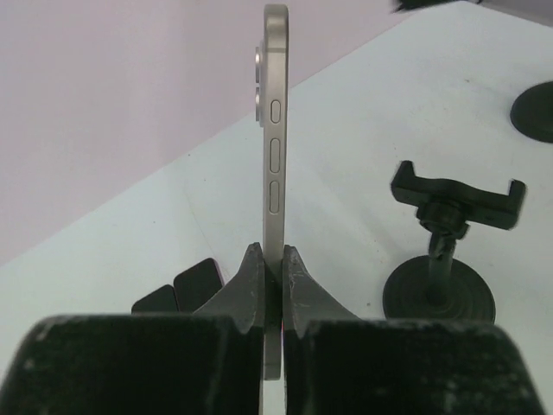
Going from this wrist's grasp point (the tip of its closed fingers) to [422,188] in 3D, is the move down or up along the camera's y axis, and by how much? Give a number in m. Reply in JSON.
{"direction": "up", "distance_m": 0.033}

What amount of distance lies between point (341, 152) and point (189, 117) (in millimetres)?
294

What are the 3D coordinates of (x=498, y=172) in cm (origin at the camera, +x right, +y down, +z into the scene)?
(29.6, -5.1, 45.1)

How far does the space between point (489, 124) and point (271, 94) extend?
51.8 cm

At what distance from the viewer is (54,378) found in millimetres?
31

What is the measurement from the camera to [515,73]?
1.782 feet

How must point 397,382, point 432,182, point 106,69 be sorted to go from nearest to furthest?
point 397,382
point 432,182
point 106,69

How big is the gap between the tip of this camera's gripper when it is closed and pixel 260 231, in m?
0.38

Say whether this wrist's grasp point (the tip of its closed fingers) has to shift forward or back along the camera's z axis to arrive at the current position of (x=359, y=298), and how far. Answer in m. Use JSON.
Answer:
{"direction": "forward", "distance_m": 0.265}

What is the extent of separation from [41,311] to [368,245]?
0.56 m

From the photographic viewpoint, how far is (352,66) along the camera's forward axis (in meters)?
0.70

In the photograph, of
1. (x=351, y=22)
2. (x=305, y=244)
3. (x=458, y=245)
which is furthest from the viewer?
(x=351, y=22)

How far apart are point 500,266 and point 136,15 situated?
1.971ft

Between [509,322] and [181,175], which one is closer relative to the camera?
[509,322]

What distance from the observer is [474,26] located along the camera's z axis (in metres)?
0.65

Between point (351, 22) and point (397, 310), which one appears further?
point (351, 22)

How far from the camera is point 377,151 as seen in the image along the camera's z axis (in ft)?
1.78

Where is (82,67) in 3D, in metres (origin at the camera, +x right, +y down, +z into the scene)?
(-0.303, -0.219, 0.514)

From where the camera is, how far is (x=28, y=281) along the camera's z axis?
631 mm

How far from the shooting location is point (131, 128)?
60.4 centimetres

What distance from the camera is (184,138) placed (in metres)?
0.66

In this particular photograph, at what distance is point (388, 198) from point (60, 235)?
63.4 cm

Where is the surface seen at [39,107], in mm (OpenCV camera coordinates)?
(-375, -160, 522)

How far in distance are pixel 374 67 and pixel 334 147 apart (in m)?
0.22

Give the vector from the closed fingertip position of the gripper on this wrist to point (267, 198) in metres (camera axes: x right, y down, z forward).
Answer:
(-0.002, -0.022, -0.035)

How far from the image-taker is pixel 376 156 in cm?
53.7

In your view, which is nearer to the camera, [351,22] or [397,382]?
[397,382]
